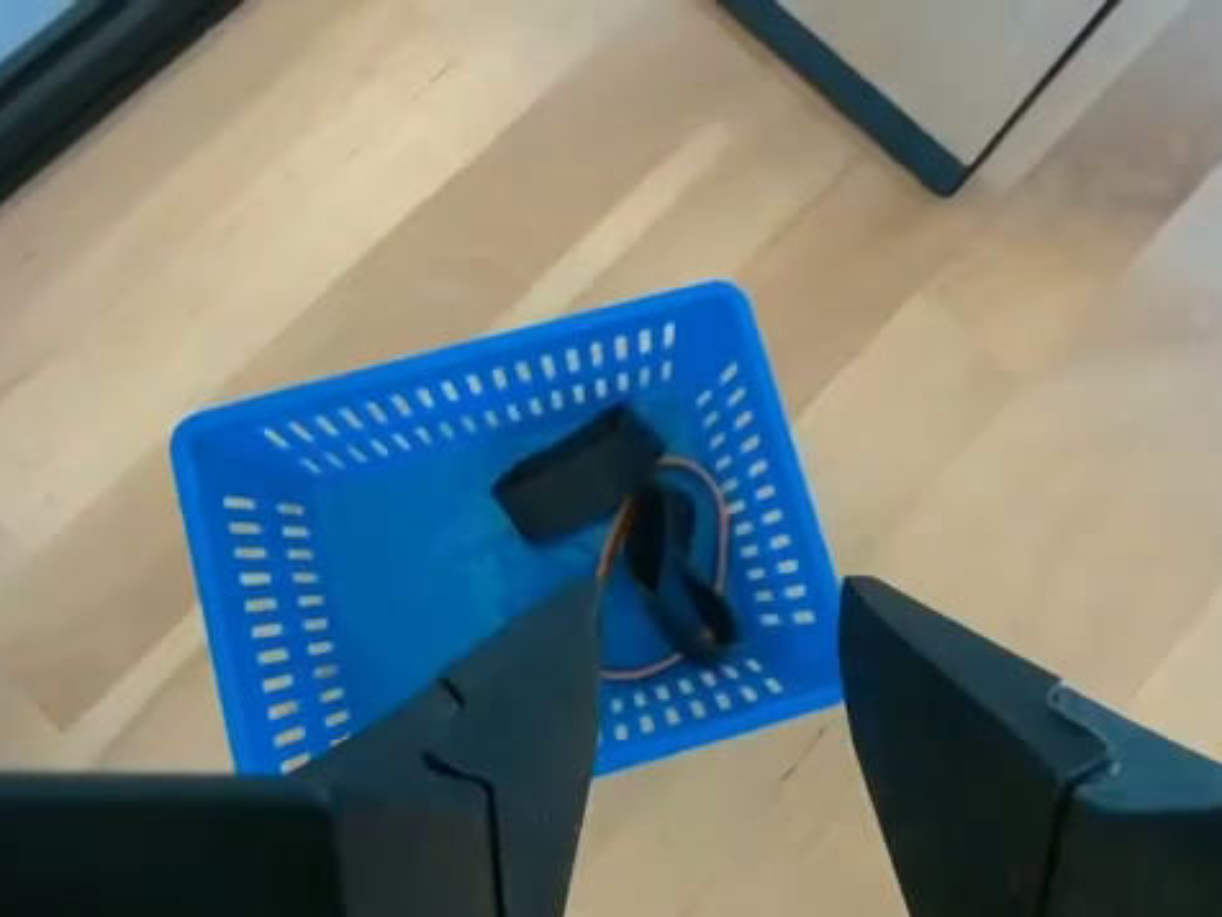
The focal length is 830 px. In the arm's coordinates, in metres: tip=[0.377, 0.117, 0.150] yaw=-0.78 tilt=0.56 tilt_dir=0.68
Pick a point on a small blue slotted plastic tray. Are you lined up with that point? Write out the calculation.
Small blue slotted plastic tray: at (368, 566)
Going straight down, the gripper lands at: (644, 631)
Gap right in the picture ≈ -0.086 m
Gap up in the picture ≈ 0.020 m
Picture right, in the arm's axes = (cos(yaw), sin(yaw)) = (cos(-0.78), sin(-0.78)) = (0.711, -0.703)
Picture up, in the arm's axes = (-sin(yaw), cos(yaw)) = (0.703, 0.711)
Move = gap right · picture right + gap up · picture up = -0.086 · (0.711, -0.703) + 0.020 · (0.703, 0.711) = (-0.047, 0.075) m
Target = tip + move = (0.377, 0.117) + (-0.047, 0.075) = (0.330, 0.192) m
Distance to move = √((-0.047)² + 0.075²) = 0.089 m
Lined up (within 0.02 m)? 0.089 ≥ 0.02, so no
